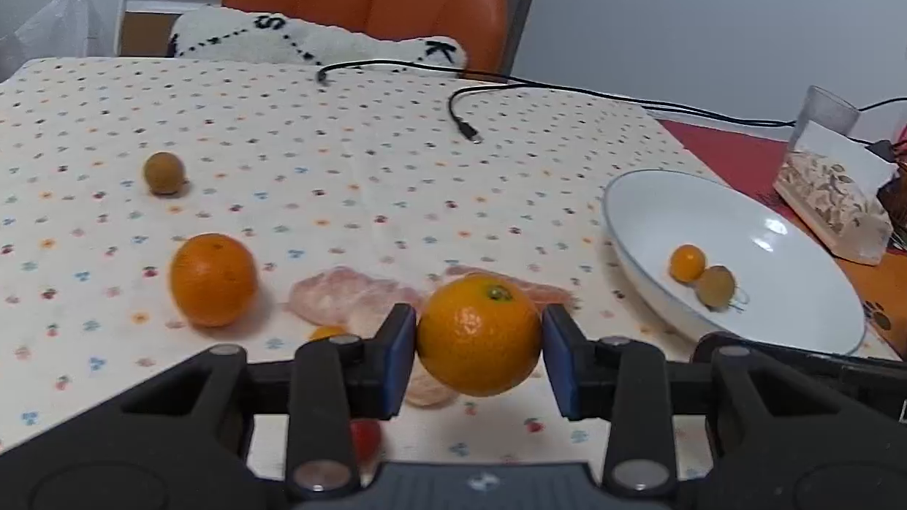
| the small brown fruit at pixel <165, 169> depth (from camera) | 0.280 meters. |
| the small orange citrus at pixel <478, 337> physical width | 0.034 meters. |
